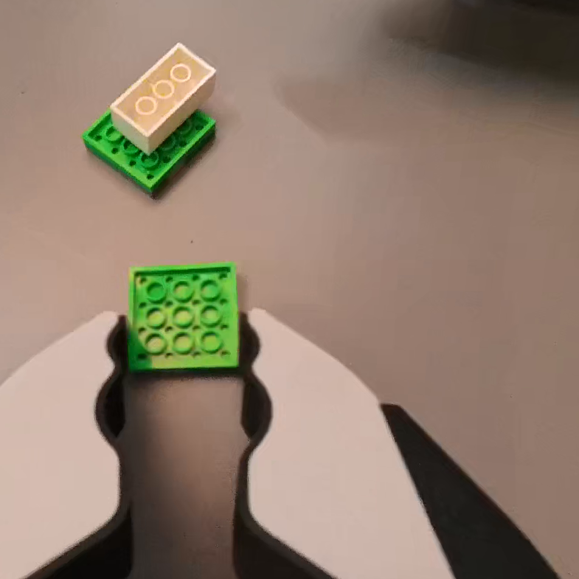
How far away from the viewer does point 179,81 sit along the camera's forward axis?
6.25 inches

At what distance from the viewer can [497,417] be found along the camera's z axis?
0.146 metres

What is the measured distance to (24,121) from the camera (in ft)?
0.549

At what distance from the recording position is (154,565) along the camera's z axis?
117 millimetres

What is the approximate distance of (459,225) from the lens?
0.555 ft

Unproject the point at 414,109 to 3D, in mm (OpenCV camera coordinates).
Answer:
(37, -57, 185)

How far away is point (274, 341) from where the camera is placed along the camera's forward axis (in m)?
0.114

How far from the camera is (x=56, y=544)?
0.058 meters

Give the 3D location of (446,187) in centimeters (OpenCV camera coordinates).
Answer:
(4.5, -3.0, 17.4)

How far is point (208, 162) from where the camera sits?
0.169 metres

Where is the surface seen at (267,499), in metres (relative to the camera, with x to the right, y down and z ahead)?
(-0.004, 0.032, 0.073)

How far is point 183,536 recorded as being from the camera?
0.121 metres
